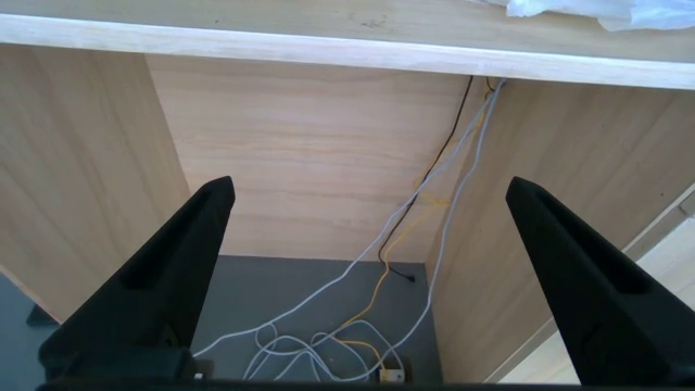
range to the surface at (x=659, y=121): 39 centimeters
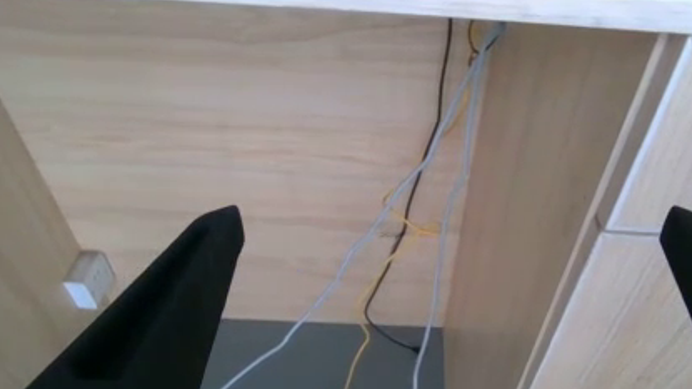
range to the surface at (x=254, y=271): 112 centimeters
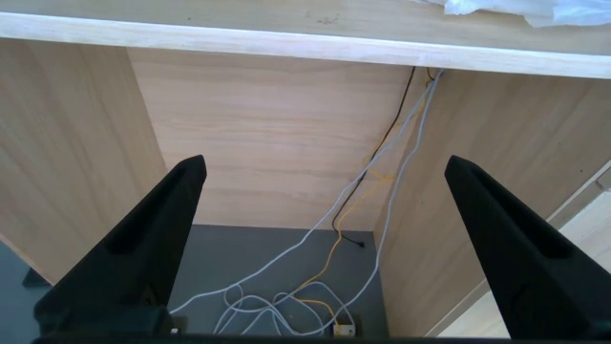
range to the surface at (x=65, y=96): 55 centimeters
